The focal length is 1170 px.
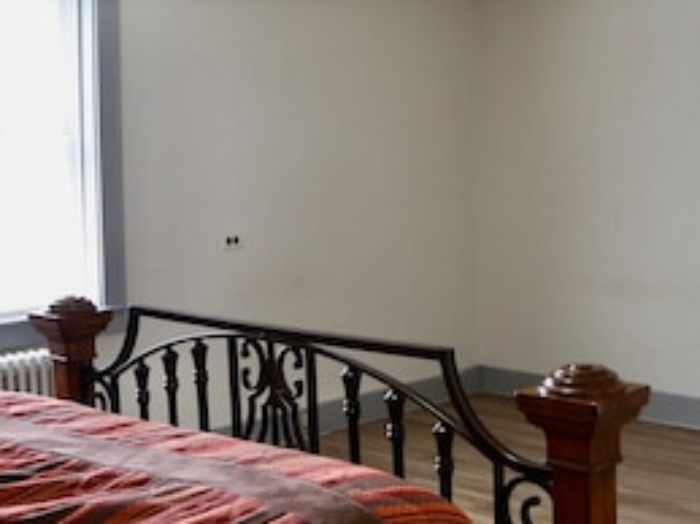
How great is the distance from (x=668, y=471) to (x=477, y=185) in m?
2.17

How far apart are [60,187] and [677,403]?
315 cm

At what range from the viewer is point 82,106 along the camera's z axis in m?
4.99

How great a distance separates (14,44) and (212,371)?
1.65 meters

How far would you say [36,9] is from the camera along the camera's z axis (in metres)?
4.87

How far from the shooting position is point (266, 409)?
114 inches

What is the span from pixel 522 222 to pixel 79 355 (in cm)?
356

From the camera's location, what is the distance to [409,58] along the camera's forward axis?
6.22m

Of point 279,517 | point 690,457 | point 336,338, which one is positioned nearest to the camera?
point 279,517

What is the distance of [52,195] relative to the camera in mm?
4967

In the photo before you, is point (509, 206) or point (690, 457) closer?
point (690, 457)

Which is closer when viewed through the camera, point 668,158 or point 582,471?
point 582,471

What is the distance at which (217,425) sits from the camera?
17.9 feet

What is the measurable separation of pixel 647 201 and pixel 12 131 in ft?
10.1

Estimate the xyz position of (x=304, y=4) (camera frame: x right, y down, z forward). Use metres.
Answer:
(-0.22, -1.26, 5.69)

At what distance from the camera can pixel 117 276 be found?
507 cm

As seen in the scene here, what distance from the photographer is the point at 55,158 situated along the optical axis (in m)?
4.96

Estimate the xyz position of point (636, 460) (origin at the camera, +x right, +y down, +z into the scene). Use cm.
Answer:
(129, 89, 528)

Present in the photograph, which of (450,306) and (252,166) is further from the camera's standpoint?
(450,306)

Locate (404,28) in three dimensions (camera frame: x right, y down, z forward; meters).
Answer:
(0.29, -1.24, 6.17)

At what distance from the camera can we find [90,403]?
3.44m

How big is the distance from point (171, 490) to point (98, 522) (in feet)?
0.47

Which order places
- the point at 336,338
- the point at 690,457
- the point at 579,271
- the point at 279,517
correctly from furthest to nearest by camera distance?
1. the point at 579,271
2. the point at 690,457
3. the point at 336,338
4. the point at 279,517
